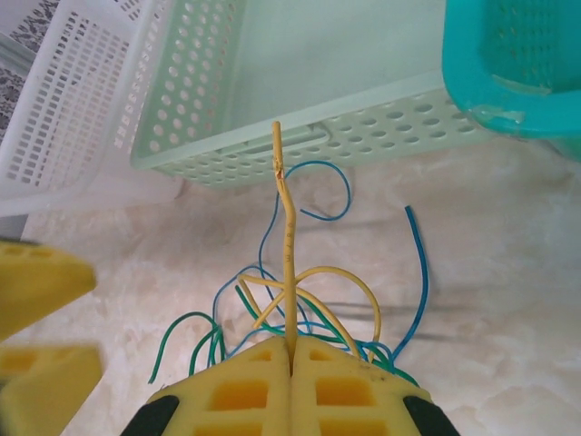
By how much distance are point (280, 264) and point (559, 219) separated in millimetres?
172

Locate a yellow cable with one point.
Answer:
[287, 245]

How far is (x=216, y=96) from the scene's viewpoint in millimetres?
350

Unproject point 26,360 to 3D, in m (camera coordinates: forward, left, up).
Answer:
(0.123, 0.092, -0.048)

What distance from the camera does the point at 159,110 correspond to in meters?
0.30

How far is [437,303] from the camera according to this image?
0.650 ft

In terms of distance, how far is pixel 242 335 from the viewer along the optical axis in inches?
10.52

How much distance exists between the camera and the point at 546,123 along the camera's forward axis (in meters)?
0.10

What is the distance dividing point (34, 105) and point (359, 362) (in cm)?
52.3

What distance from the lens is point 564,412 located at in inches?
6.12

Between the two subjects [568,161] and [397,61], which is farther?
[397,61]

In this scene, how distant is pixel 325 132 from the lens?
204 mm

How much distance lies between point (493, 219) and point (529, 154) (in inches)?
1.60

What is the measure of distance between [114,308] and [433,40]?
379mm

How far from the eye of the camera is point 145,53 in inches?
11.40

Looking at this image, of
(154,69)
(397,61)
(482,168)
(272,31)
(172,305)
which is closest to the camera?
(482,168)

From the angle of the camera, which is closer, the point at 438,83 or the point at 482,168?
the point at 438,83

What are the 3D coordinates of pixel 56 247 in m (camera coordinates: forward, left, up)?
(0.498, 0.330, -0.036)
